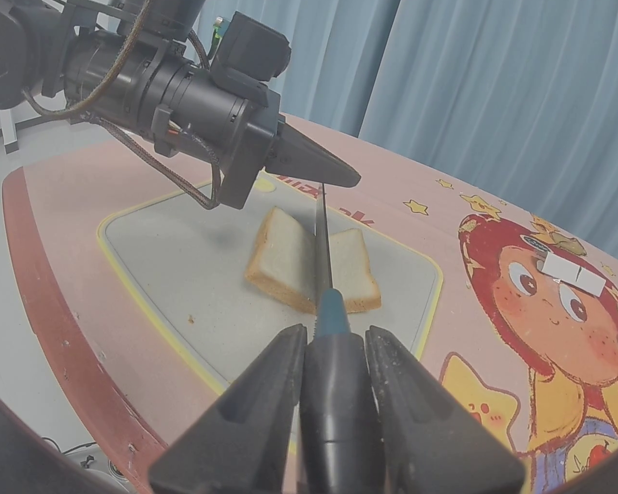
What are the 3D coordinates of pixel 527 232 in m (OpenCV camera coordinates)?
(0.370, -0.010, 0.335)

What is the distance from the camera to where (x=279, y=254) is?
0.547 feet

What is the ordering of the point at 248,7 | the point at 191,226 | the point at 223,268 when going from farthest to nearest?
the point at 248,7
the point at 191,226
the point at 223,268

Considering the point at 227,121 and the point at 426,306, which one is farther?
the point at 426,306

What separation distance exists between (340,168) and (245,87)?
0.09m

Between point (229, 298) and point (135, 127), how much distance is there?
122mm

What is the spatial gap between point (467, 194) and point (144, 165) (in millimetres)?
525

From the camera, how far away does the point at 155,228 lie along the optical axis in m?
0.20

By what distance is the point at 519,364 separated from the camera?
0.15 m

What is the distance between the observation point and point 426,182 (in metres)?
0.41

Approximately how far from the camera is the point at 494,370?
0.15 metres

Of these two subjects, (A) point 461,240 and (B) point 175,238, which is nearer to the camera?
(B) point 175,238

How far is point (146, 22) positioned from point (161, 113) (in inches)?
2.28

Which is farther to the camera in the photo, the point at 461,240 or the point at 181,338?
the point at 461,240

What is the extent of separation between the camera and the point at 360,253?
0.19m

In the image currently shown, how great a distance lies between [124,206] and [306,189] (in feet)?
0.65

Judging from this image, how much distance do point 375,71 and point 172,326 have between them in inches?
42.23

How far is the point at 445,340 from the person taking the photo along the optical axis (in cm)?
16.8

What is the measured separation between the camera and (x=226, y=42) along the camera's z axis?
105 millimetres

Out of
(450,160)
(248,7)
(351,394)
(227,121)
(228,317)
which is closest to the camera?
(351,394)

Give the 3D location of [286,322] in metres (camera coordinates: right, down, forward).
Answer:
(-0.014, 0.048, 0.161)

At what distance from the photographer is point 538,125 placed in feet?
1.99

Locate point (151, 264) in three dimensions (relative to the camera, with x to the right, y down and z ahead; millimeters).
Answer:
(-115, 16, 172)
